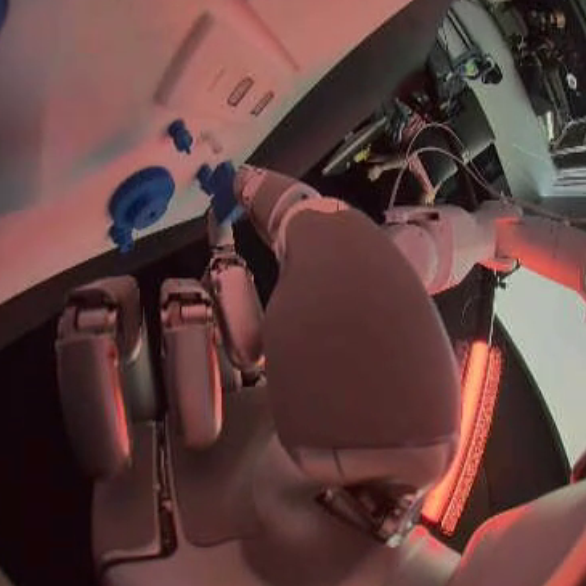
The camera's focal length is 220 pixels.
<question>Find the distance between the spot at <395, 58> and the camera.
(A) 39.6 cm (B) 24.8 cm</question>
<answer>B</answer>
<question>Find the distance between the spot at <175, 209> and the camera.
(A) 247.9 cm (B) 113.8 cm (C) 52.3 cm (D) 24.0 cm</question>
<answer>D</answer>
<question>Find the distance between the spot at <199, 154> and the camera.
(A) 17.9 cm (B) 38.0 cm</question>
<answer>A</answer>
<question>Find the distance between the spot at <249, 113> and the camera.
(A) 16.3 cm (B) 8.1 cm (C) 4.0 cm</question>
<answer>A</answer>
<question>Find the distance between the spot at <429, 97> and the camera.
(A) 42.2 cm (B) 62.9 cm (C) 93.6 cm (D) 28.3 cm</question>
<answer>A</answer>
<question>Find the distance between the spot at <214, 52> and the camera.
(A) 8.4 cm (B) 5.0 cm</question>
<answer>A</answer>
